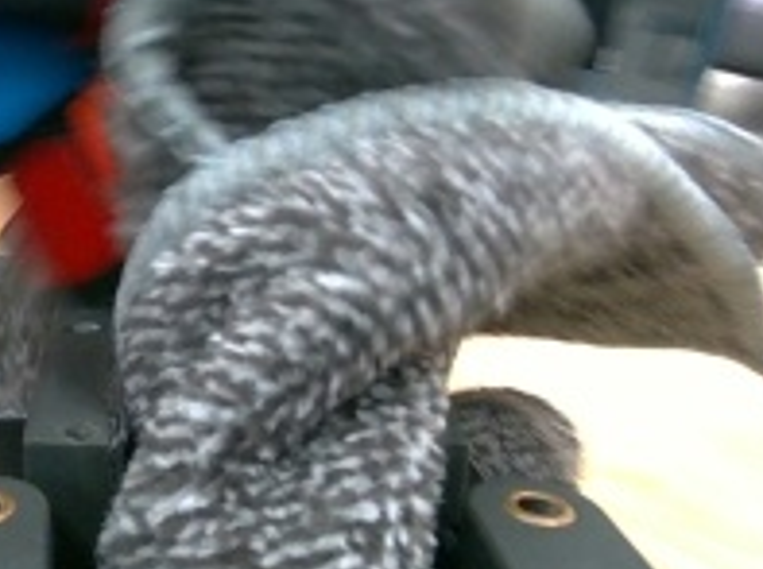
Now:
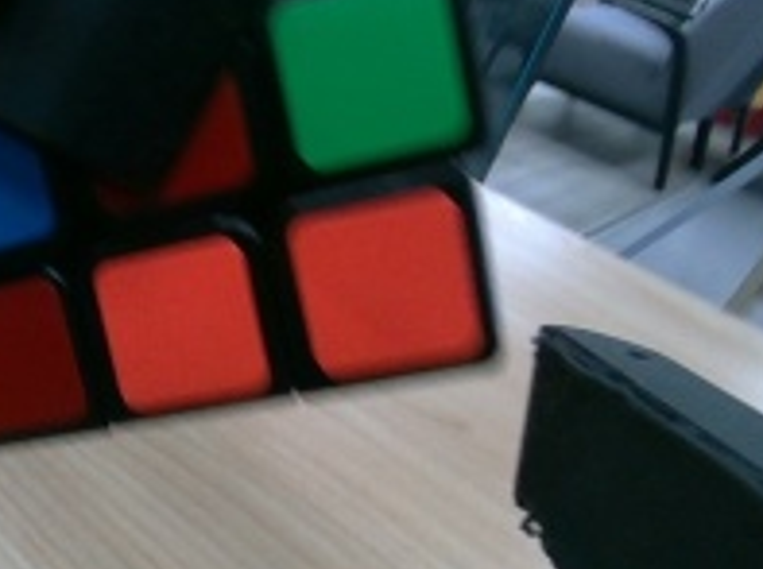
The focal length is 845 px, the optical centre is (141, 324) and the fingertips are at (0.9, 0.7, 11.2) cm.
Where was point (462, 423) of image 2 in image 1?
[650, 482]
